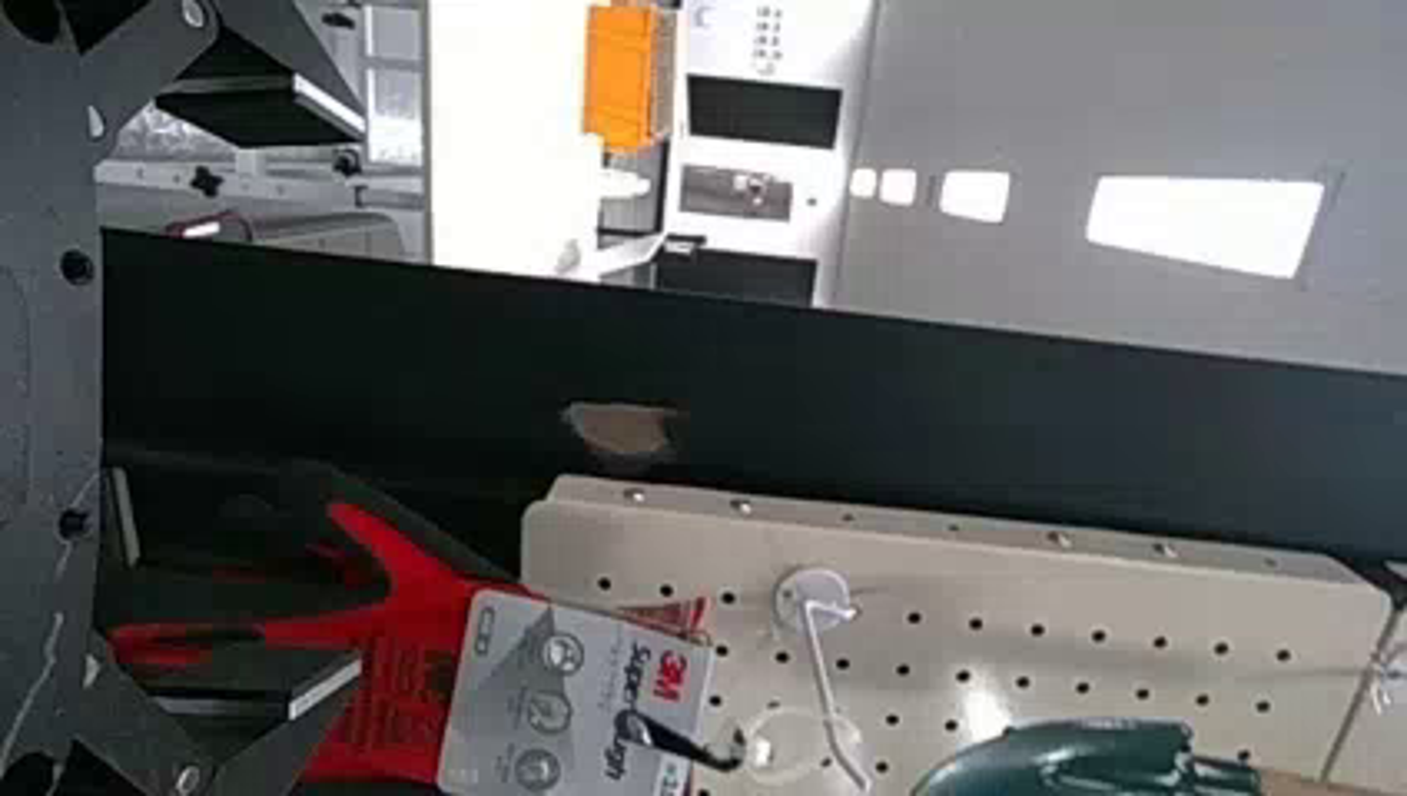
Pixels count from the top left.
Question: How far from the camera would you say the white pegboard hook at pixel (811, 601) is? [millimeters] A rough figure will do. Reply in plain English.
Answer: Approximately 329 millimetres.

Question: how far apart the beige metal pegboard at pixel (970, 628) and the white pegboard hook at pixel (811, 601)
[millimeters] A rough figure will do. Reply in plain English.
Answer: That's roughly 78 millimetres.

